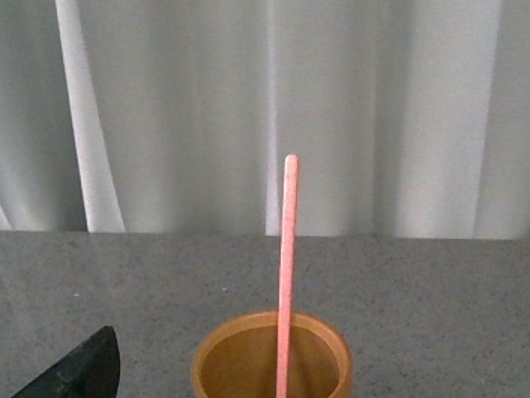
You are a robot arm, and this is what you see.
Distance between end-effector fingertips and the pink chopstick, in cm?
Approximately 23.4 centimeters.
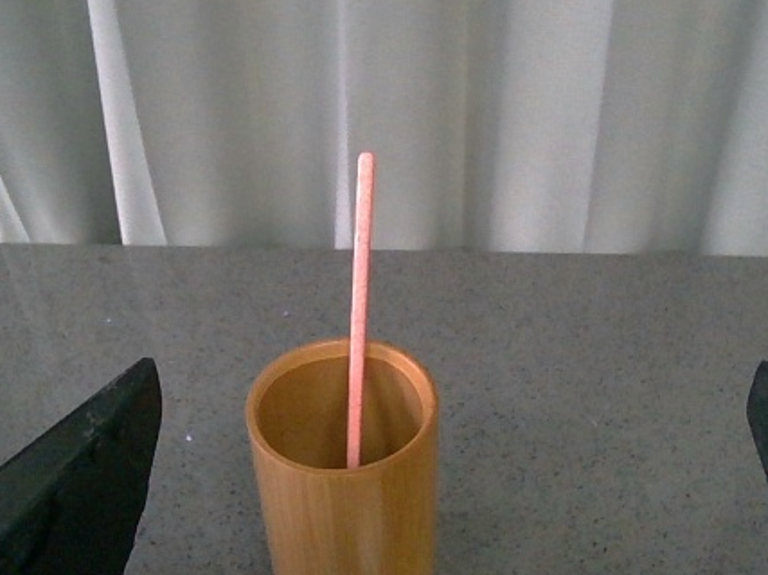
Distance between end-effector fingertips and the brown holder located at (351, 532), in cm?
Approximately 22.3 centimeters.
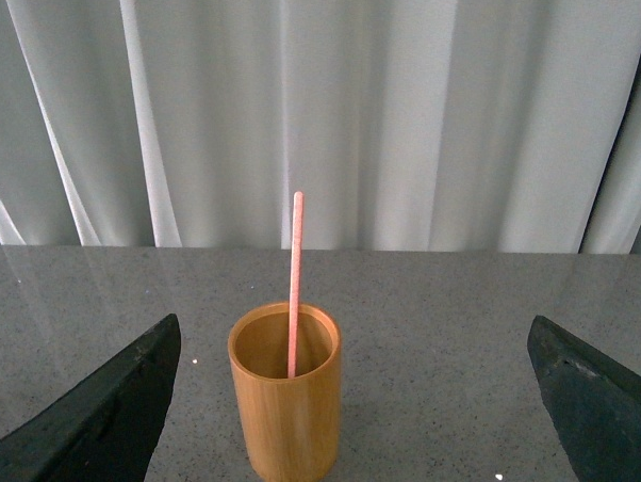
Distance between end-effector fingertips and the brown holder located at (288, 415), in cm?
Approximately 22.4 centimeters.
